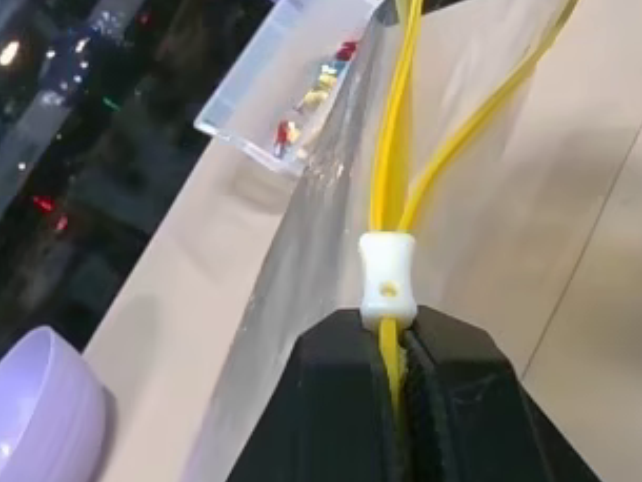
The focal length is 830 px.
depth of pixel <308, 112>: 464 millimeters
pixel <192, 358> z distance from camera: 419 millimeters
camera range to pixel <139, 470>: 395 millimeters
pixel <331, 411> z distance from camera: 71 millimeters
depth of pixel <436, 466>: 67 millimeters
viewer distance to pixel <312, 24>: 531 millimeters
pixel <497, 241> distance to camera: 273 millimeters
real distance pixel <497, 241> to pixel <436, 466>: 212 millimeters
